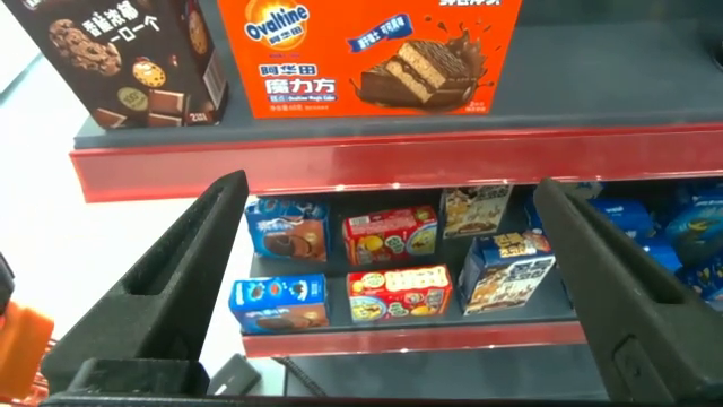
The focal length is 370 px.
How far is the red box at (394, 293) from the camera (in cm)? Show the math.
Real size ~ 15.0 cm
Edges: (349, 298), (451, 289)
Size in the image = sqrt((451 - 349)**2 + (298 - 289)**2) = 102 px
Depth = focal length * real size / size in the image = 370 * 15.0 / 102 = 54.4 cm
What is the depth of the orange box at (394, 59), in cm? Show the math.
Real size ~ 17.1 cm
Edges: (236, 59), (504, 59)
Size in the image = 504 - 236 = 268 px
Depth = focal length * real size / size in the image = 370 * 17.1 / 268 = 23.6 cm
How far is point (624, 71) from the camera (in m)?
0.311
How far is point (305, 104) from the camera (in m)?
0.261
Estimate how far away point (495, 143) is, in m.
0.263
